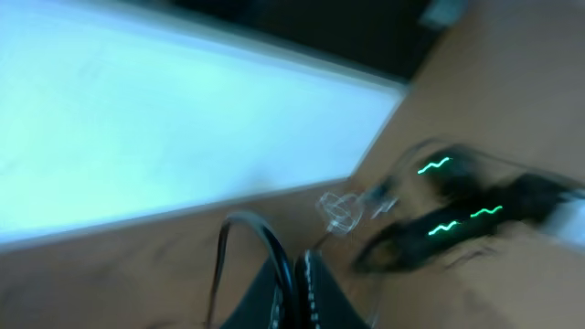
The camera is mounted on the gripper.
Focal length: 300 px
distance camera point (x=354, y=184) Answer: Roughly 1109 millimetres.
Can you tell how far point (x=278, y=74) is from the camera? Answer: That's 595 millimetres.
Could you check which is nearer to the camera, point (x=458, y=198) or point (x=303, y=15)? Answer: Should be point (x=458, y=198).
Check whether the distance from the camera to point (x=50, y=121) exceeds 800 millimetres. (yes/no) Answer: no
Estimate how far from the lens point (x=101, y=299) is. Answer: Depth: 469 millimetres.
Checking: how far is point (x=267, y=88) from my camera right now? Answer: Approximately 602 millimetres.
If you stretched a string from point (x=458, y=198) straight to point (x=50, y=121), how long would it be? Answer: ~544 millimetres
